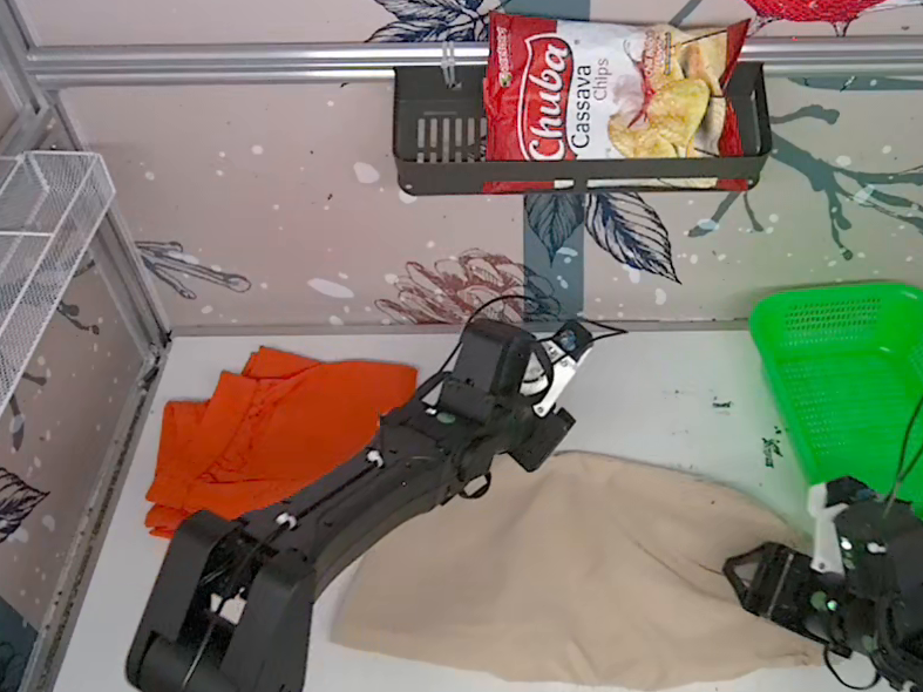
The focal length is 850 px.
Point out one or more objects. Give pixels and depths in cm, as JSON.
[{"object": "red cassava chips bag", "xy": [561, 88], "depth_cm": 88.9}]
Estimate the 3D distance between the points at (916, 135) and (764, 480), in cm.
46.5
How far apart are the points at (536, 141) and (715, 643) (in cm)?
55.7
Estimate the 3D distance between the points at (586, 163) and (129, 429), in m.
0.73
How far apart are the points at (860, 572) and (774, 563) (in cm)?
10.9
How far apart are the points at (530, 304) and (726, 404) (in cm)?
31.6
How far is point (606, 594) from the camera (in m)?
0.95
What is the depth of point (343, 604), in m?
0.96
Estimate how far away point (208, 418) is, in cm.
108.5
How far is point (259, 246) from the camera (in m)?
1.17
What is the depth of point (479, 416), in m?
0.72
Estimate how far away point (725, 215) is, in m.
1.14
